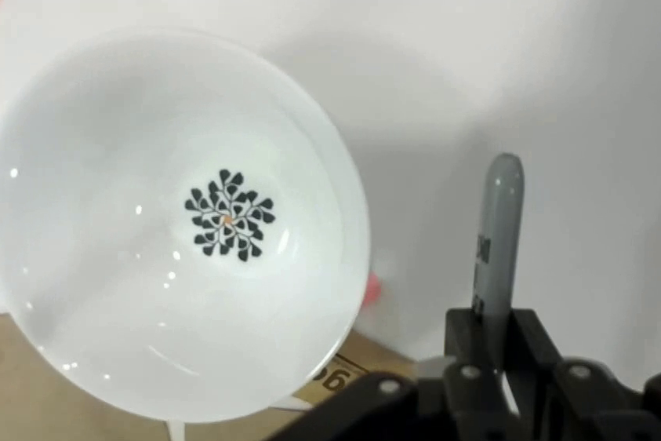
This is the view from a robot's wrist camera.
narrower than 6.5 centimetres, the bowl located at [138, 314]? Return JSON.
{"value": false}

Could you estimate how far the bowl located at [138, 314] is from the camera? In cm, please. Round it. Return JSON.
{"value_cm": 26}

